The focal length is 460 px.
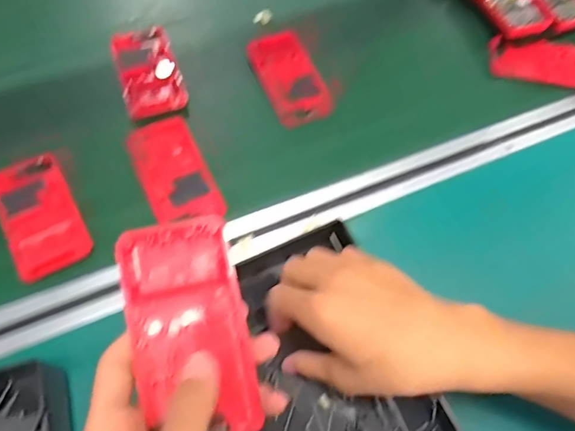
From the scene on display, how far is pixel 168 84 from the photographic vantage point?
0.507m

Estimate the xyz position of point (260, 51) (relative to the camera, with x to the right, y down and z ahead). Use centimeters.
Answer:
(-3.2, -19.2, 53.8)

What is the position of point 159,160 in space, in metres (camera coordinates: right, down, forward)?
(-0.127, -0.054, 0.459)

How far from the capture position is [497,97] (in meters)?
0.552

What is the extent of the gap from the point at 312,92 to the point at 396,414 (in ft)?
1.108

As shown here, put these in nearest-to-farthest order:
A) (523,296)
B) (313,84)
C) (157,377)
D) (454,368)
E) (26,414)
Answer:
(157,377) < (454,368) < (26,414) < (313,84) < (523,296)

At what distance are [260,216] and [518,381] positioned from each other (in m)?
0.273

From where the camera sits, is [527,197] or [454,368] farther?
[527,197]

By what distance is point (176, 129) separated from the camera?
1.553ft

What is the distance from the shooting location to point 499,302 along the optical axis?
183.2cm

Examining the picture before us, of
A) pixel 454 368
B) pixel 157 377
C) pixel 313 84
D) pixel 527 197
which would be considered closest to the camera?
pixel 157 377

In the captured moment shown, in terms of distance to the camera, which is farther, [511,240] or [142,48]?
[511,240]

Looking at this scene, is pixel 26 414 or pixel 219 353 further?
pixel 26 414

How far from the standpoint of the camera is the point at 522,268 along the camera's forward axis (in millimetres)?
1749

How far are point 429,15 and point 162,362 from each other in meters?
0.575

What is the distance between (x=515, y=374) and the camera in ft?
0.933

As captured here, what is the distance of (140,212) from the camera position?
1.540 feet

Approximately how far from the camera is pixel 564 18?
57.5cm

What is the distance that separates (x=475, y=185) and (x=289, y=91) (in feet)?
4.170

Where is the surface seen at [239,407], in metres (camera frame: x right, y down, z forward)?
(-0.026, 0.105, 0.253)

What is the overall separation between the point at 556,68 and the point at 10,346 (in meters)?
0.664

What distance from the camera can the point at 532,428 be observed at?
38.2 cm

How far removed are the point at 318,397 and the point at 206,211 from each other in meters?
0.199
